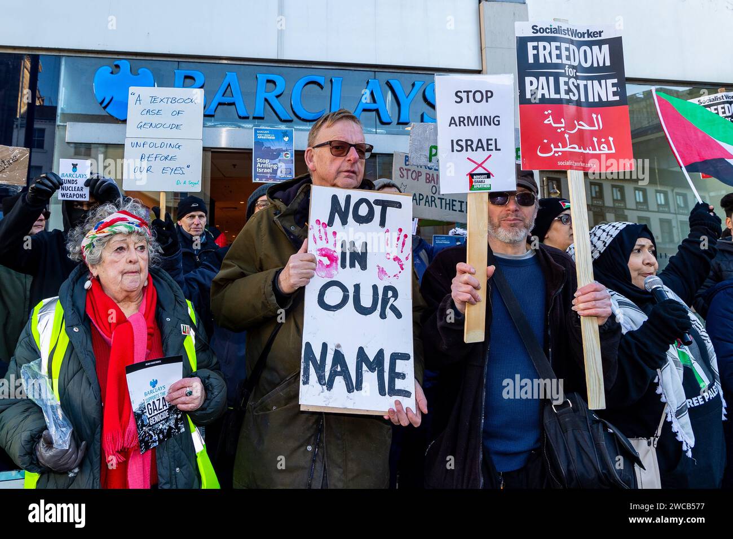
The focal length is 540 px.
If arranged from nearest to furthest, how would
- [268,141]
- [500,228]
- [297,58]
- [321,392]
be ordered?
[321,392] < [500,228] < [268,141] < [297,58]

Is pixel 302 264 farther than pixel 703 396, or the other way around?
pixel 703 396

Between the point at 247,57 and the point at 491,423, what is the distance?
25.0 feet

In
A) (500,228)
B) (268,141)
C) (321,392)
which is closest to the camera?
(321,392)

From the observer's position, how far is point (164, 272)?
2.61 metres

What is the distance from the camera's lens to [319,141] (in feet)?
8.14

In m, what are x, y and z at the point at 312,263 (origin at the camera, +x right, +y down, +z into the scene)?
(-0.22, -0.03, 2.15)

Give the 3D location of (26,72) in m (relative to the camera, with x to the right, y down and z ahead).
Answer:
(-5.13, -2.97, 8.08)

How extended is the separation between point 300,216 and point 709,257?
262 cm

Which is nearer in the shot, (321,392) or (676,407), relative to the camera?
(321,392)

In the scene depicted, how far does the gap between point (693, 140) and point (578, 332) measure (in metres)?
2.06

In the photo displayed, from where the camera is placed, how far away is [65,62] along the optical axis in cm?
814

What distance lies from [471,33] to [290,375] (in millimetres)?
8126

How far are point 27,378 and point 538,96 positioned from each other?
2.43 m

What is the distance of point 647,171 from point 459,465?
345 inches

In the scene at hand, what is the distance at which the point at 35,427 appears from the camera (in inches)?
79.4

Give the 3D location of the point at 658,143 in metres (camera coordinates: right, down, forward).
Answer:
(4.89, -2.11, 8.96)

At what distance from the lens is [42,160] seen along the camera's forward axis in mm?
7984

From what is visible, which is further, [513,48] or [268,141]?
[513,48]

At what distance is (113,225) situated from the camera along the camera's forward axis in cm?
244

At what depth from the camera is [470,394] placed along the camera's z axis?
2.23 metres

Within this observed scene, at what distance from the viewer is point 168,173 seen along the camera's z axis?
4.58m

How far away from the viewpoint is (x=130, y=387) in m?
2.07
